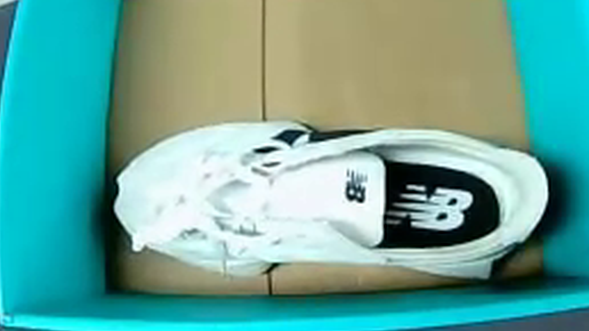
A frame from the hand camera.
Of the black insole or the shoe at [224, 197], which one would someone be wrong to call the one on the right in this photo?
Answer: The shoe.
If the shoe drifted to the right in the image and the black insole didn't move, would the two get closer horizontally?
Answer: Yes.
